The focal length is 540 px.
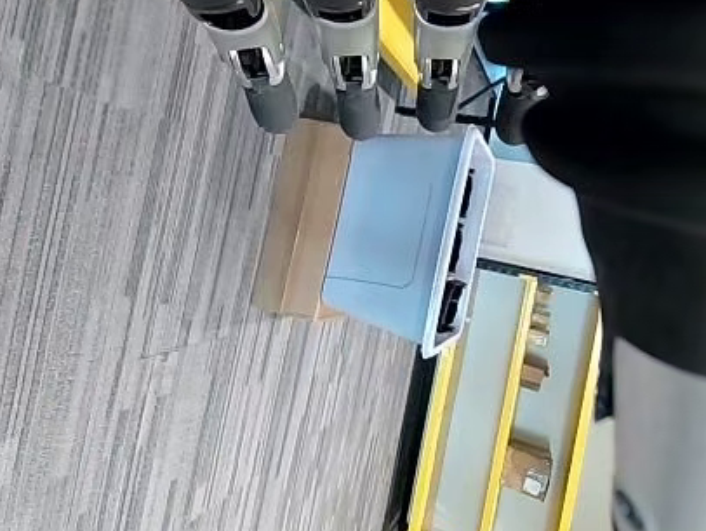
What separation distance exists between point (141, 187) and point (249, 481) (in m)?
0.792

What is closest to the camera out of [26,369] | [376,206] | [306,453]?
[26,369]

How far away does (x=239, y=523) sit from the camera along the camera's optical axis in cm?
130.3

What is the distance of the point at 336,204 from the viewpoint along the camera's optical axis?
102.9 cm

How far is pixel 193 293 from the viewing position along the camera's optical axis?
95.0 centimetres

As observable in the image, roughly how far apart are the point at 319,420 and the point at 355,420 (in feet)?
1.019

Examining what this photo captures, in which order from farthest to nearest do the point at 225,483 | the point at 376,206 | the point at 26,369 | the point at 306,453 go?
the point at 306,453 → the point at 225,483 → the point at 376,206 → the point at 26,369

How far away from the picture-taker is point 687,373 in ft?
0.206

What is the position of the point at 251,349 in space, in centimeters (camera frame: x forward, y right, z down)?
(115.6, -21.0, 17.2)

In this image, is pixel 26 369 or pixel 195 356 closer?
pixel 26 369

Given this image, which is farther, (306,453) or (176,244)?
(306,453)

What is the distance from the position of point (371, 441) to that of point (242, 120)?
4.770ft

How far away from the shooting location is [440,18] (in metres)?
0.130

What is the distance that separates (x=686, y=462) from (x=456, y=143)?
0.907 m

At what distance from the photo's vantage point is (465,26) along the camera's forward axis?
132mm

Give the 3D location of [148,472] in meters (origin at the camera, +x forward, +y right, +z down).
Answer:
(0.970, -0.345, 0.351)

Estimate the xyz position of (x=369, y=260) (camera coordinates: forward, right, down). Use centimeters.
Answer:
(100.0, 3.1, -1.0)

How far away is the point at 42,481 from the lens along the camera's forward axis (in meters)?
0.776

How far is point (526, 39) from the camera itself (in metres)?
0.062

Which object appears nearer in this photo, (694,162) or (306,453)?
(694,162)

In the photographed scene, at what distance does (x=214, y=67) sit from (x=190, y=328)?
436mm

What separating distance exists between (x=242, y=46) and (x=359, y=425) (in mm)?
1846

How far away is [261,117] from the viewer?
0.173m
